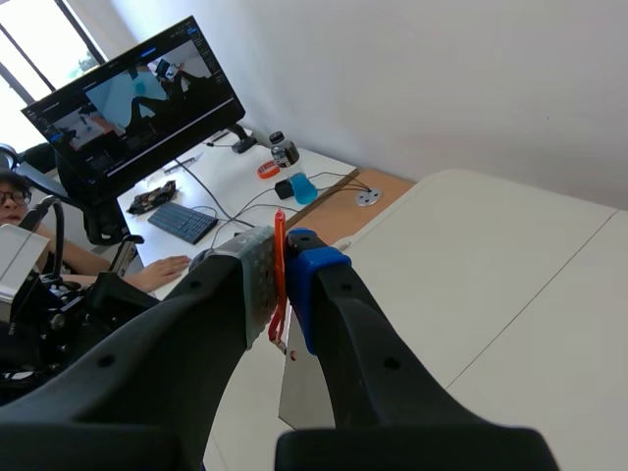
**With respect to the blue liquid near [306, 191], is the monitor on the right or the left as seen in the photo?**
left

**left or right: which way does the blue liquid go to reach the keyboard near [188, 225]?**
left

**Assuming the blue liquid stays put, should the monitor be carried down or up in the picture to reach it?**
down

